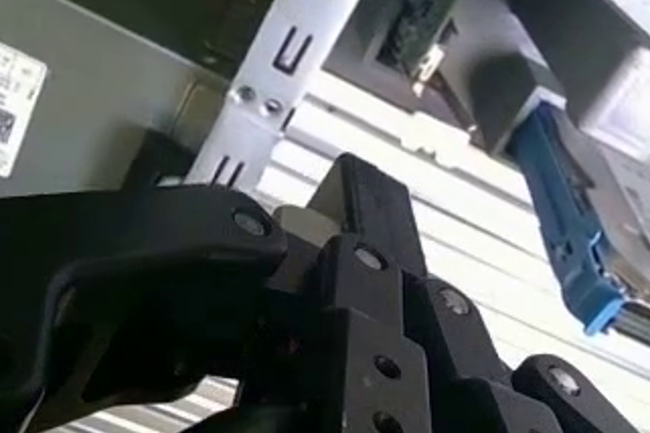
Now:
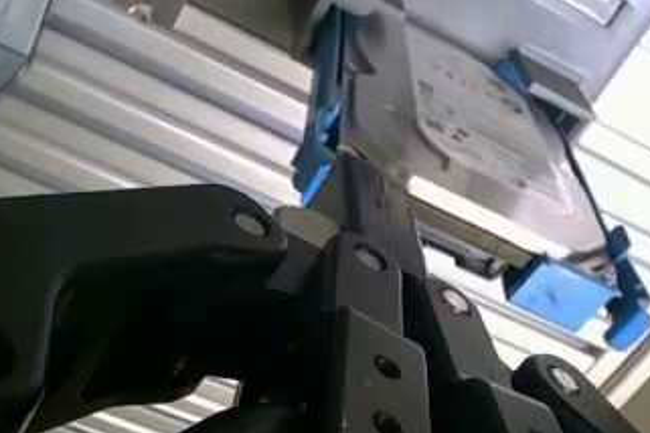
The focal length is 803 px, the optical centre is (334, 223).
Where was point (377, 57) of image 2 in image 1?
[586, 165]
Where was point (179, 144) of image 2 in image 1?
hidden
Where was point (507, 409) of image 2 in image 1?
on the gripper
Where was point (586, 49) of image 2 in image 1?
out of view
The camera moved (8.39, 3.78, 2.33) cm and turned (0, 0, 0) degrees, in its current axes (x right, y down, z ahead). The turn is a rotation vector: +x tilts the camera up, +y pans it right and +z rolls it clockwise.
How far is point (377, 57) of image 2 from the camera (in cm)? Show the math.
Match in image 1: (586, 165)
Lens distortion: small
Corrected for the turn = (586, 165) rotated by (0, 0, 0) degrees = (586, 165)
Parallax in x = 586 - 377 = 209 px
Pixels from centre = 586 - 334 = 252 px
Depth = (focal length × move right - pixels from centre × move ahead) / parallax = (803 × 8.39 - 252 × 2.33) / 209 = (6737.17 - 587.16) / 209 = 6150.01 / 209 = 29.4 cm
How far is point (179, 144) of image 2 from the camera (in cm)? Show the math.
Match in image 1: hidden, so can't triangulate
Depth ≈ 38.9 cm
